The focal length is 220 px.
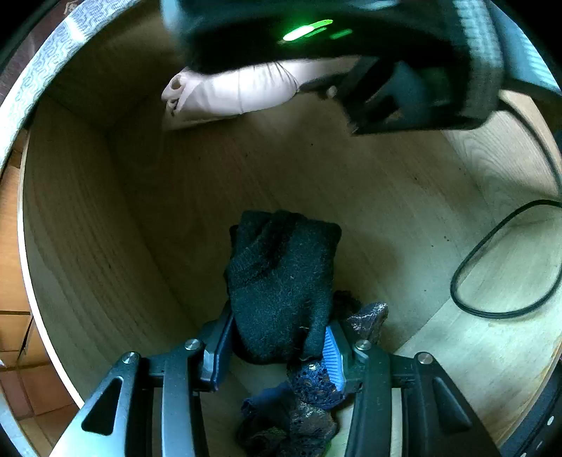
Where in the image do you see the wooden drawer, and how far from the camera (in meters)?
(351,197), 0.154 meters

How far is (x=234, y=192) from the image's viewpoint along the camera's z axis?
0.164 metres

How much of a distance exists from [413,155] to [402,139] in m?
0.017

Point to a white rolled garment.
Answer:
(239, 91)

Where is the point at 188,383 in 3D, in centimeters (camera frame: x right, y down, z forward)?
(-3.0, 4.8, 5.7)

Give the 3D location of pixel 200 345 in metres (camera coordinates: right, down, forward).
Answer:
(-0.031, 0.042, 0.077)

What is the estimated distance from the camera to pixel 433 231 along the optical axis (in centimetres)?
14.6

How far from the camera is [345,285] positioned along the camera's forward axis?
0.151m

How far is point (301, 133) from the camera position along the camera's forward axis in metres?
0.163

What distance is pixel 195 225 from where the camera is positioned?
0.165 metres

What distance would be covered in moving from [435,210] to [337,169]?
3.62 inches

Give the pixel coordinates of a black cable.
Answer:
(492, 314)

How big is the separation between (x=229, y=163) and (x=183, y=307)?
0.406 ft

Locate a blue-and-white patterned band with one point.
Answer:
(46, 60)

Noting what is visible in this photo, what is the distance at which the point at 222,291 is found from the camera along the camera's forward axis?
0.159 m

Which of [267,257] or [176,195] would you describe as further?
[176,195]

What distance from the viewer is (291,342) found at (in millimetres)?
96

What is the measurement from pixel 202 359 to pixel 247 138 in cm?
16.2

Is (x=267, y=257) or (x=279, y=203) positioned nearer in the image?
(x=267, y=257)

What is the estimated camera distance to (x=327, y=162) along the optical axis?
15.8 centimetres

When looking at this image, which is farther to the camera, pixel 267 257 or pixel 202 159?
pixel 202 159
